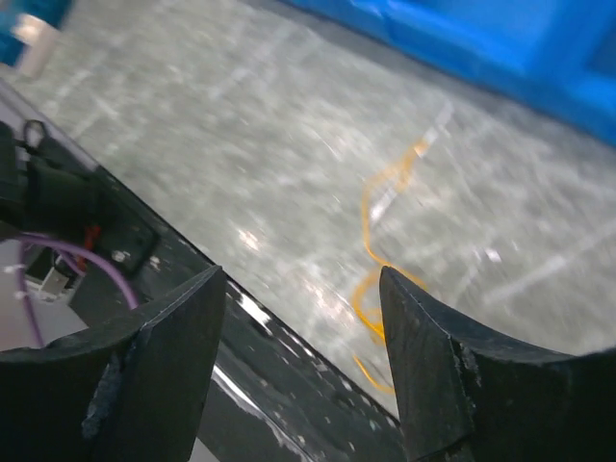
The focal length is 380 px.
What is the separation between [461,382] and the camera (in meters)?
0.065

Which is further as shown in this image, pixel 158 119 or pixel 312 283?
pixel 158 119

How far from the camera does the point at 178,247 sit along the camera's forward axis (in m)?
0.344

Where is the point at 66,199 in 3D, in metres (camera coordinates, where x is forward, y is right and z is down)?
(0.338, -0.224, -0.026)

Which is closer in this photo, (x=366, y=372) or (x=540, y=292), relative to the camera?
(x=540, y=292)

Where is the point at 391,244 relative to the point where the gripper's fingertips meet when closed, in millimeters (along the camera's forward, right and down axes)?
(136, 62, -7)

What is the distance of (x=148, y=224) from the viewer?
35.7cm

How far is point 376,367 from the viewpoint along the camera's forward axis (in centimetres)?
27.6

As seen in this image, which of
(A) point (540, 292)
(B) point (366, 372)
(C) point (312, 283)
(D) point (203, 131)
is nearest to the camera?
(A) point (540, 292)

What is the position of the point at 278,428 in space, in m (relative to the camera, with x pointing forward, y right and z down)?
(0.289, -0.028, 0.154)

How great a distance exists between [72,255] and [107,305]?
6.8cm

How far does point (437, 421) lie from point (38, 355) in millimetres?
76

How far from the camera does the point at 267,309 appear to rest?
31.0 centimetres

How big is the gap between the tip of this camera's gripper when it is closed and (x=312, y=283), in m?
0.153

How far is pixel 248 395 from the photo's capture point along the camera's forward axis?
0.301 meters

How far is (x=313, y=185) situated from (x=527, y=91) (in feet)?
0.536

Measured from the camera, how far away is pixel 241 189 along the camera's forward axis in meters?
0.334

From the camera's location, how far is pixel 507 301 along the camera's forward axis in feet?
0.838

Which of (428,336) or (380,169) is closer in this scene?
(428,336)

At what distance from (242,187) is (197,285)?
0.731 ft

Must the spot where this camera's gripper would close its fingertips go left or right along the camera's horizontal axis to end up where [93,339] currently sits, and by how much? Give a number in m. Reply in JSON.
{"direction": "left", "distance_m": 0.041}

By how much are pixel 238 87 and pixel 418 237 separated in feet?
0.702

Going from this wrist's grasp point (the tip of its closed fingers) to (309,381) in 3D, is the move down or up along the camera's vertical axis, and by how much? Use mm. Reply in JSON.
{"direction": "down", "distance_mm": 99}

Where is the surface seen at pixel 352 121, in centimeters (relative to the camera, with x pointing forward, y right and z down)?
(30.9, 3.0, -8.8)

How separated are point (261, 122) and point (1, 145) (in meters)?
0.196

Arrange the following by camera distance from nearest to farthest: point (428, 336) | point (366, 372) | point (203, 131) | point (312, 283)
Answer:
point (428, 336) < point (366, 372) < point (312, 283) < point (203, 131)

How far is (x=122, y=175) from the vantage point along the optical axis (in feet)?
1.245
